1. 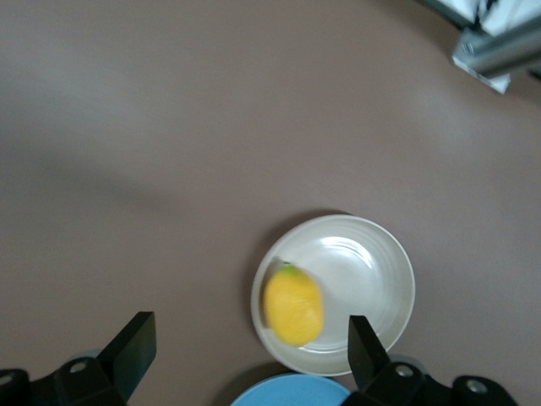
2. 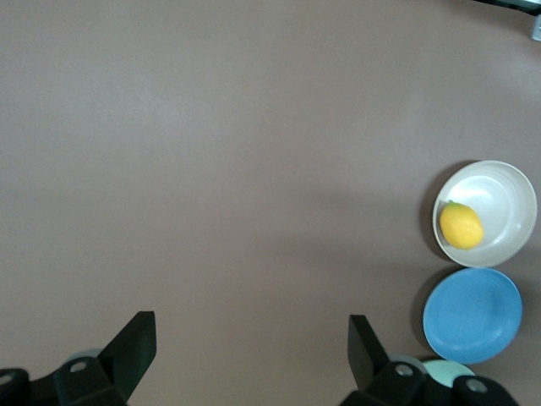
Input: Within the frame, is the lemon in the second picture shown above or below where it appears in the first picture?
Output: above
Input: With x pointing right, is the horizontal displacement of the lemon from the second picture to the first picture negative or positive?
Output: negative
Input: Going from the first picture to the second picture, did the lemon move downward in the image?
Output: no
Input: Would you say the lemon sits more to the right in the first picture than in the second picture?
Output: no
